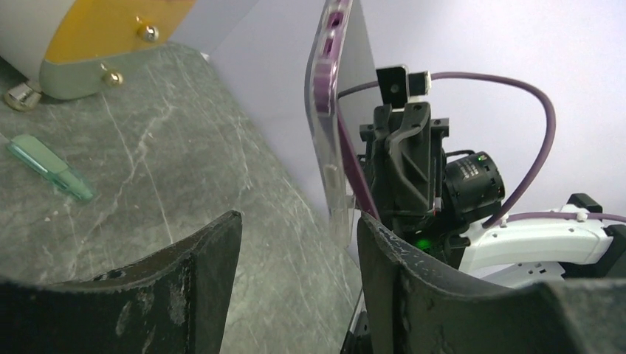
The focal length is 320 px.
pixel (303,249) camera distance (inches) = 25
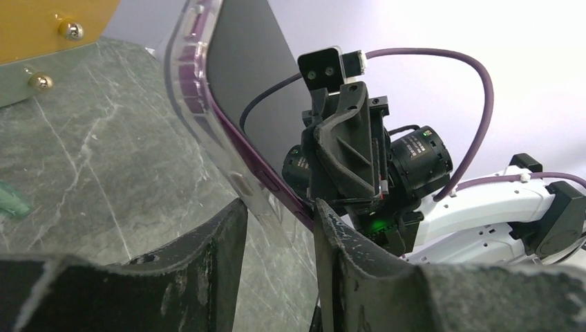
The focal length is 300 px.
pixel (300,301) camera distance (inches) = 21
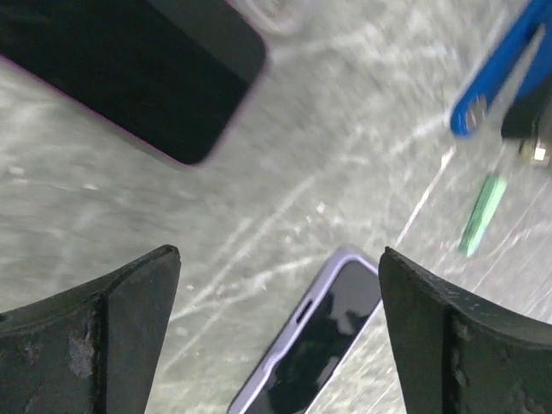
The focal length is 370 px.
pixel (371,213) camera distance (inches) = 11
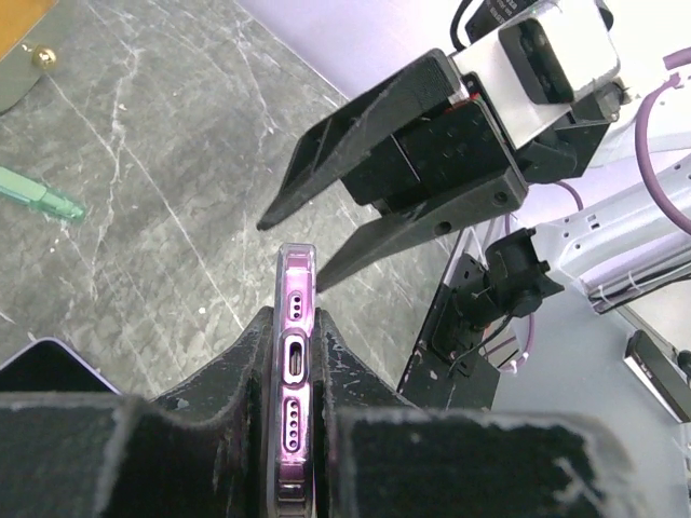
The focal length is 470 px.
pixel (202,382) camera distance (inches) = 3
